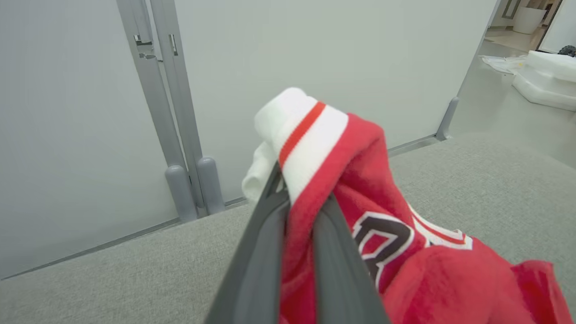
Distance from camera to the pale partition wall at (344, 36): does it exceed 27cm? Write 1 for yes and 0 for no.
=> 1
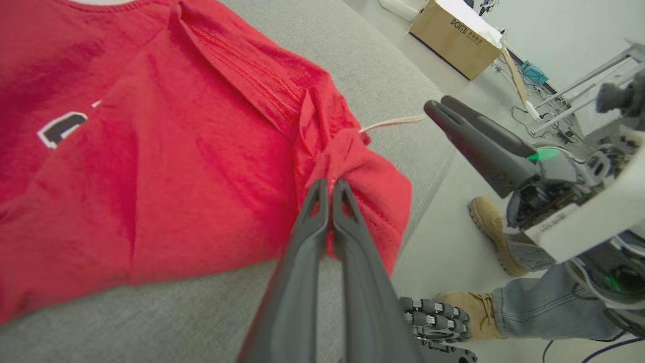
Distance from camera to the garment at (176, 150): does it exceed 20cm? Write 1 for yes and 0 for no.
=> 0
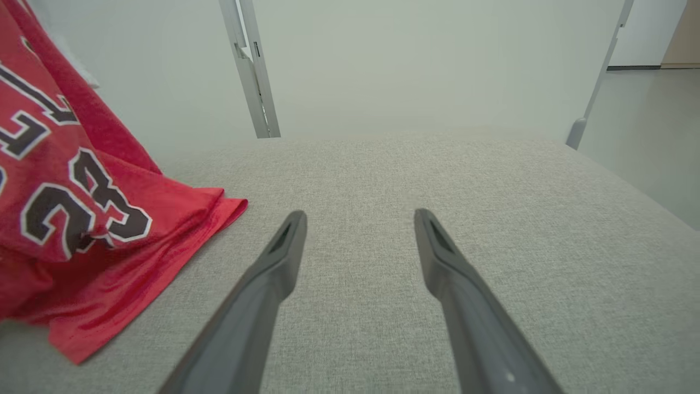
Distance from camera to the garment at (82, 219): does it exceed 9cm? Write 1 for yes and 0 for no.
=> 1
